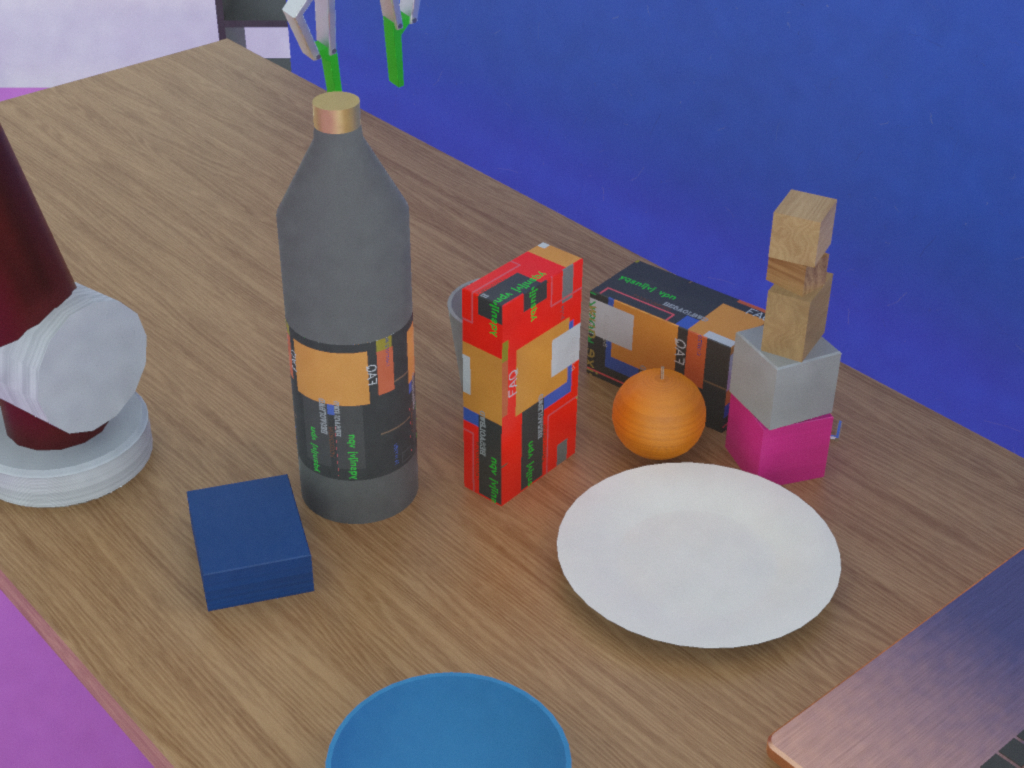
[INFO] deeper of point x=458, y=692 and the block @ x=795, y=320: The block @ x=795, y=320
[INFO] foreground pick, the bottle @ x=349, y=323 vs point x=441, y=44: The bottle @ x=349, y=323
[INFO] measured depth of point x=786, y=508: 1.08 metres
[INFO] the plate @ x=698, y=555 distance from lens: 1.05 metres
